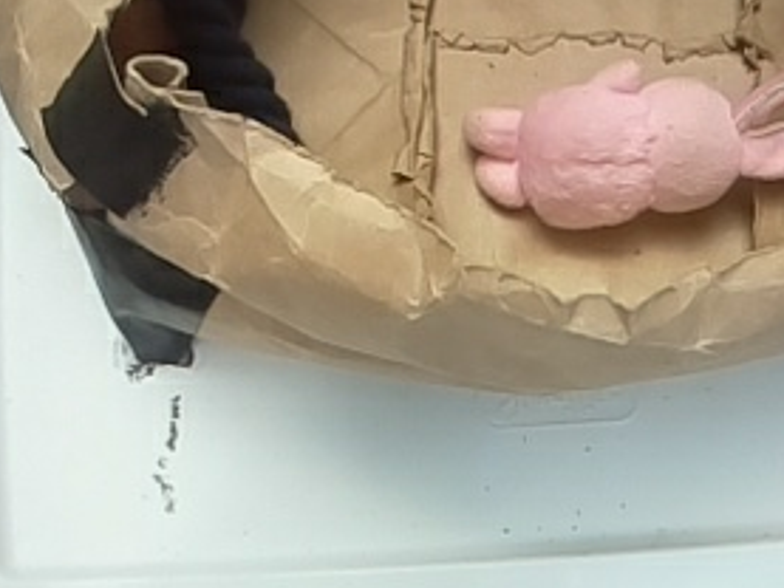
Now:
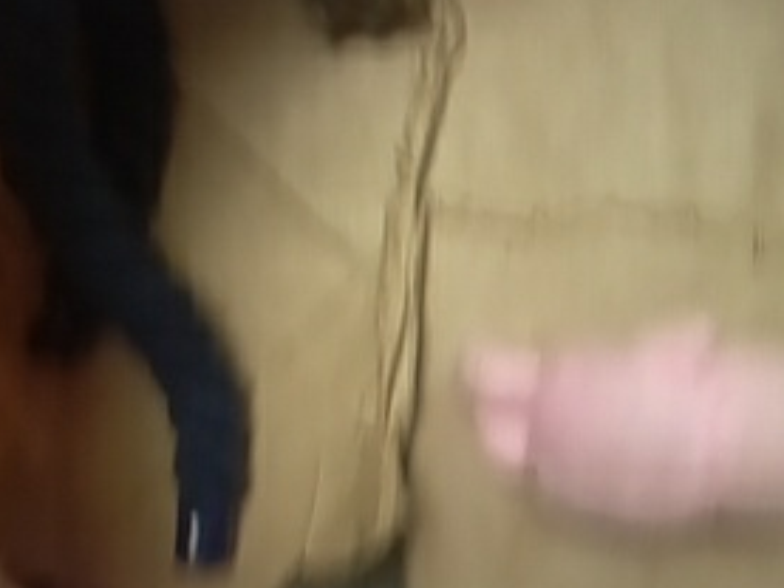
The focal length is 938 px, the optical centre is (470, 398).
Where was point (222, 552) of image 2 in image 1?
hidden
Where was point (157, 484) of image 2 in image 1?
hidden
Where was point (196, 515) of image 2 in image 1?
hidden
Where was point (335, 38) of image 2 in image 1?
out of view
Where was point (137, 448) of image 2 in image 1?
hidden
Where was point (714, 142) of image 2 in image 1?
out of view
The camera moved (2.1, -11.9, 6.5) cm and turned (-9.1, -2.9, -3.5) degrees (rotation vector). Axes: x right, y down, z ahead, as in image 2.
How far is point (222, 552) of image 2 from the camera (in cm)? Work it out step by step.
In image 1: hidden, so can't triangulate
Estimated depth ≈ 21.0 cm
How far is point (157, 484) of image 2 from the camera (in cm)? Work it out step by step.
In image 1: hidden, so can't triangulate
Estimated depth ≈ 22.2 cm
